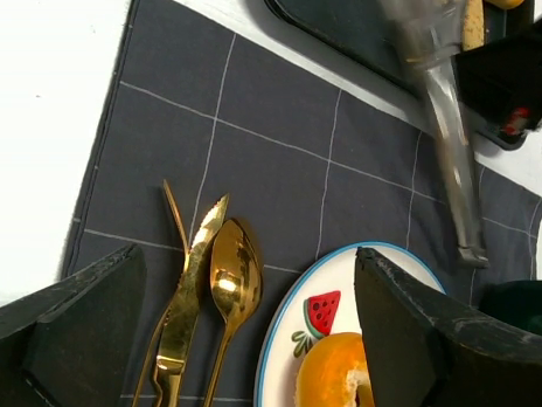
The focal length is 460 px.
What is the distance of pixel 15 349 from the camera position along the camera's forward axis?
0.072 m

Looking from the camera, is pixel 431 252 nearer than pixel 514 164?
Yes

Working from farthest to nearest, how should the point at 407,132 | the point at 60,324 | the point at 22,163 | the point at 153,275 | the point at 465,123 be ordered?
the point at 407,132
the point at 465,123
the point at 153,275
the point at 22,163
the point at 60,324

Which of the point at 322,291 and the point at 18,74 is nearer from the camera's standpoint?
the point at 18,74

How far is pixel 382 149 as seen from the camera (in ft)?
1.266

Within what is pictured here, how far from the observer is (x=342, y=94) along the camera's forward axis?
366 mm

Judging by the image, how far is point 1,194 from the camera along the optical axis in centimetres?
22.9

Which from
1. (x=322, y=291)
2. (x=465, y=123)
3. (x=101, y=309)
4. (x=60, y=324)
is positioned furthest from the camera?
(x=465, y=123)

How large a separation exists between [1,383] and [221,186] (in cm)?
23.2

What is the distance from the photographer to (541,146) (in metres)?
0.544

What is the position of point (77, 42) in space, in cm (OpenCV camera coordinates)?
(-10.9, -9.1, 25.7)

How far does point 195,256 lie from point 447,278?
0.251 m

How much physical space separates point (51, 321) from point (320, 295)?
0.842ft

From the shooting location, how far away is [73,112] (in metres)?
0.252

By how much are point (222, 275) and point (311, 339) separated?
0.084 meters

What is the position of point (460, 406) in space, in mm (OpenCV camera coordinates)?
(28, 30, 68)

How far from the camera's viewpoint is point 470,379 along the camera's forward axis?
65 millimetres

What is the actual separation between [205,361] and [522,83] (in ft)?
0.930

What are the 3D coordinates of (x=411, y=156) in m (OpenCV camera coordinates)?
(0.124, -0.042, 0.406)

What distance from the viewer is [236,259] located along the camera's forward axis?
0.956 feet

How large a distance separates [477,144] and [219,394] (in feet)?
1.157

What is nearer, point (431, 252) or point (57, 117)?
point (57, 117)

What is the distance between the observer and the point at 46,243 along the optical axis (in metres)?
0.238
